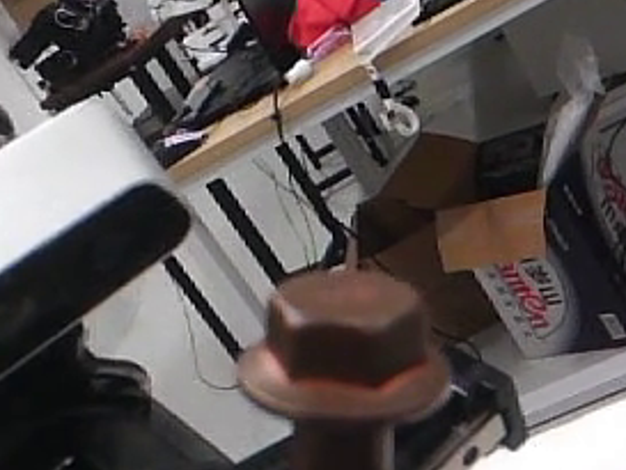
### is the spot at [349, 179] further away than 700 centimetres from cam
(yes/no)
No

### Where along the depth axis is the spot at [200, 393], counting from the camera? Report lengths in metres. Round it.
2.93 metres from the camera.

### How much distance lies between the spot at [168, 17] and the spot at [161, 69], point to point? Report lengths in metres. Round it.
My estimate is 0.17 metres.

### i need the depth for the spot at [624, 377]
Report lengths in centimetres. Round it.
The spot at [624, 377] sits about 201 centimetres away.

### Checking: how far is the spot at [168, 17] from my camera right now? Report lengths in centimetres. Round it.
The camera is 246 centimetres from the spot at [168, 17].

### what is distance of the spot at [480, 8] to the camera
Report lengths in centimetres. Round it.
About 168 centimetres.

